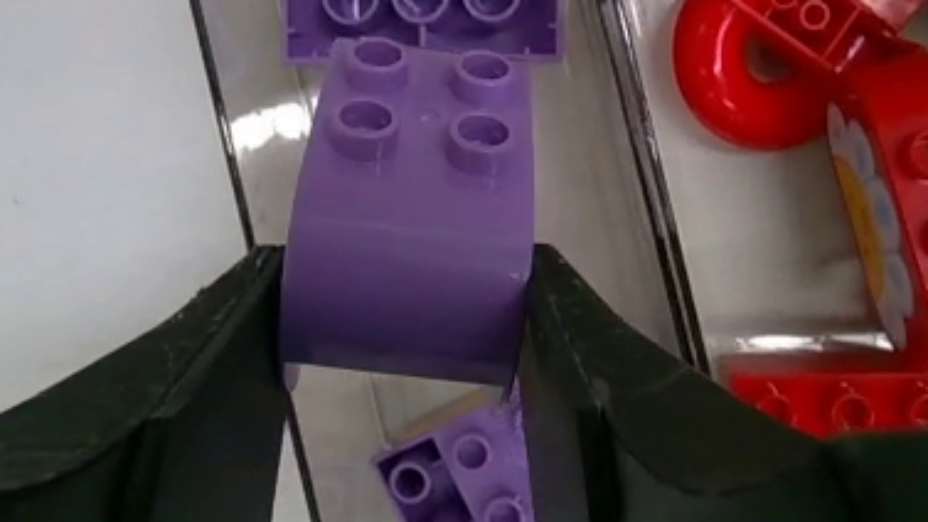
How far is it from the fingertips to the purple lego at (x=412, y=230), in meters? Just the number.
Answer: 0.026
